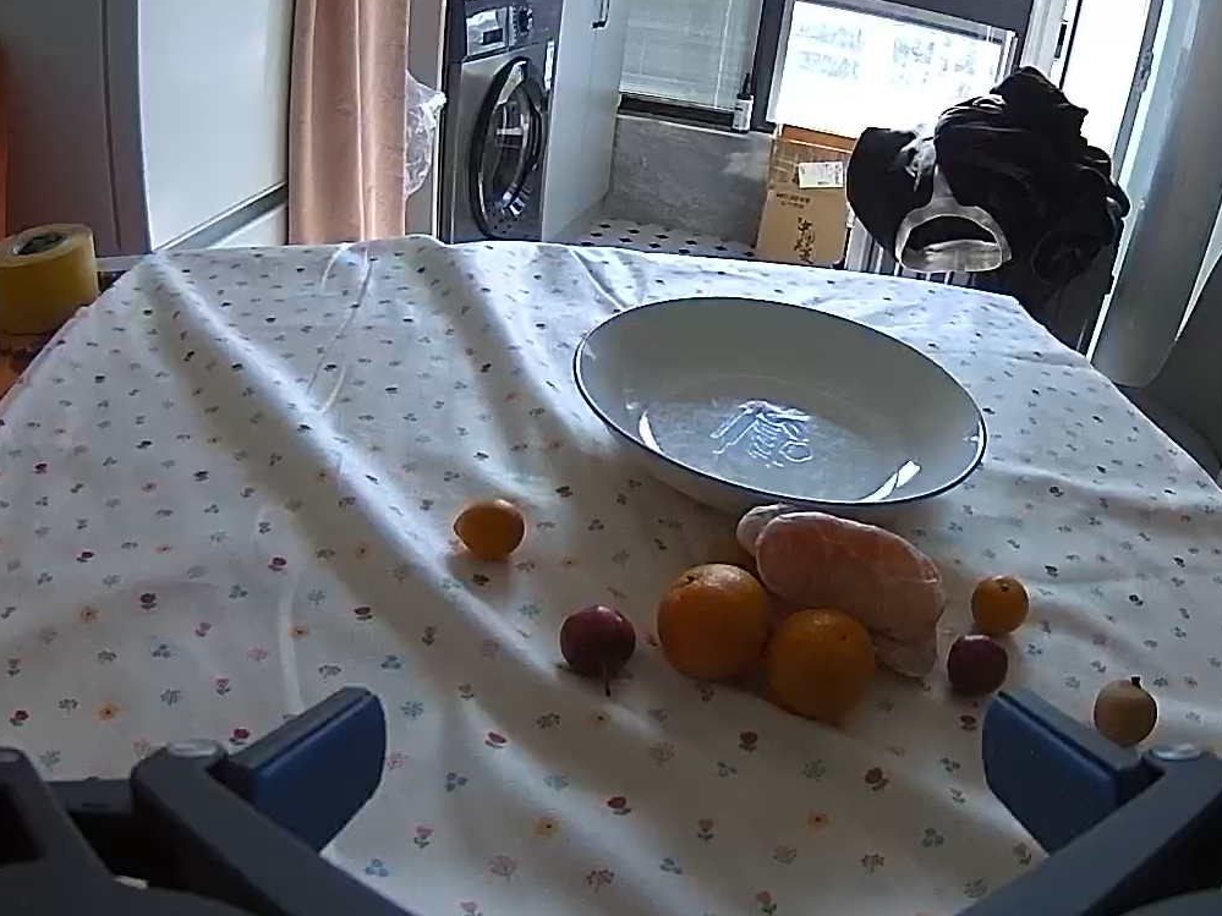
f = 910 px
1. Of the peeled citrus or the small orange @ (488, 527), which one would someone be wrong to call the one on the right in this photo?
the small orange
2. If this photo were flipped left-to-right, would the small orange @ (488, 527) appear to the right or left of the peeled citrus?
right
